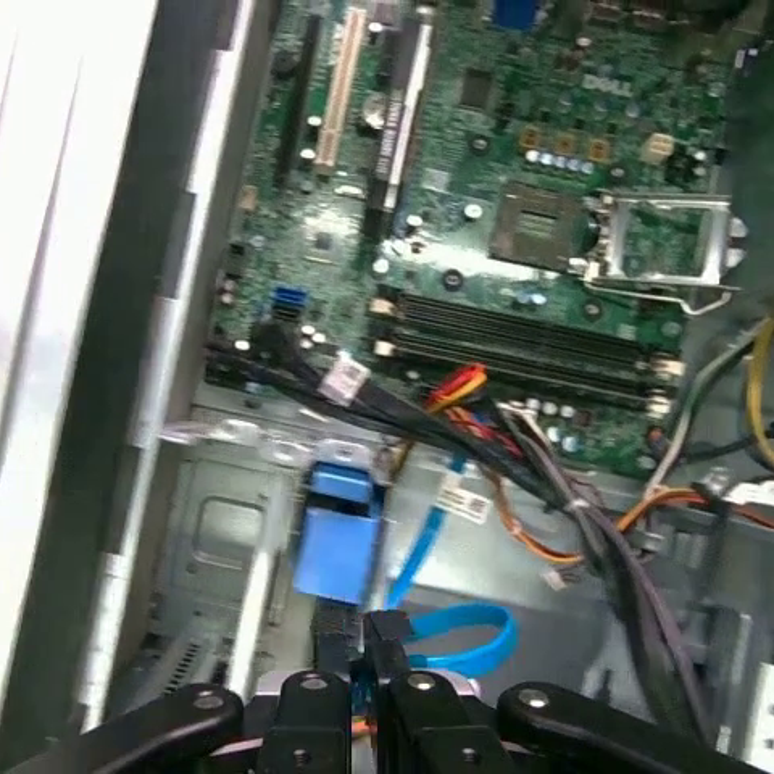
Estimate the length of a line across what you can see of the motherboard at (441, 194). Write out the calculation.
Actual span ≈ 24.2 cm
Opposite edges: (251, 150), (716, 258)
Span in the image = √((716 - 251)² + (258 - 150)²) = 477 px
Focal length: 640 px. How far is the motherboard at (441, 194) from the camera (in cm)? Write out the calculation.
Distance from the camera = focal length · actual span / span in the image = 640 · 24.2 / 477 = 32.5 cm
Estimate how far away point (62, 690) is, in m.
0.177
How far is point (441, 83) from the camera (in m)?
0.343
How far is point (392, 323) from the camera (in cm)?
33.0
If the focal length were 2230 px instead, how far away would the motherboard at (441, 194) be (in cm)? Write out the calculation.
Distance from the camera = focal length · actual span / span in the image = 2230 · 24.2 / 477 = 113.1 cm
